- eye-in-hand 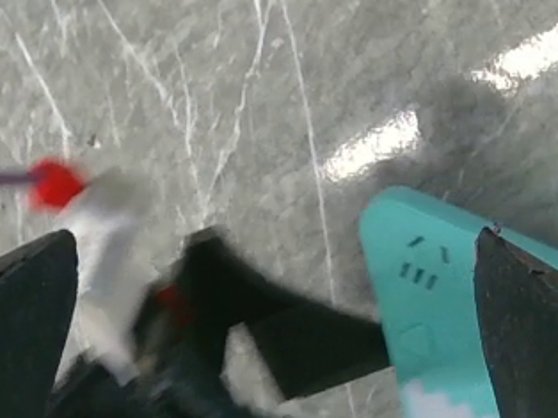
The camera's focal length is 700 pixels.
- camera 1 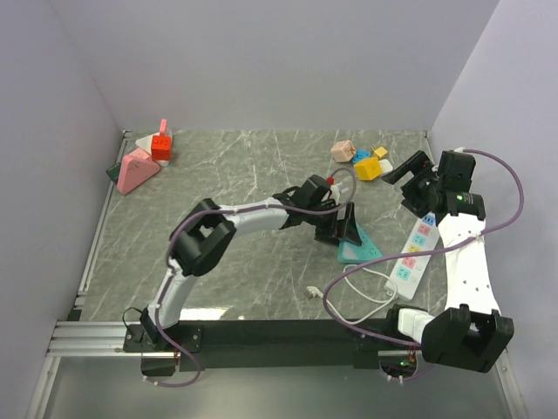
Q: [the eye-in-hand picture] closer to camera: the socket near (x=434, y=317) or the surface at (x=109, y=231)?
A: The surface at (x=109, y=231).
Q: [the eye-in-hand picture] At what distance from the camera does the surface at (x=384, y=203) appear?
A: Roughly 13.1 in.
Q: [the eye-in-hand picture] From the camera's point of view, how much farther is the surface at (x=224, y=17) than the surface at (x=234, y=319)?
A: Roughly 3.1 in.
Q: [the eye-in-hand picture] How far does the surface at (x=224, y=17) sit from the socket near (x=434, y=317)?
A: Roughly 8.9 in.
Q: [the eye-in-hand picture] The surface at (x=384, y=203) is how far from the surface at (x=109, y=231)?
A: Roughly 5.3 in.
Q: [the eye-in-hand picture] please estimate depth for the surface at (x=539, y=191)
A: Roughly 13.1 in.
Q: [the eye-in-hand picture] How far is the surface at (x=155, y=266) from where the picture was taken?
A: Roughly 21.2 in.
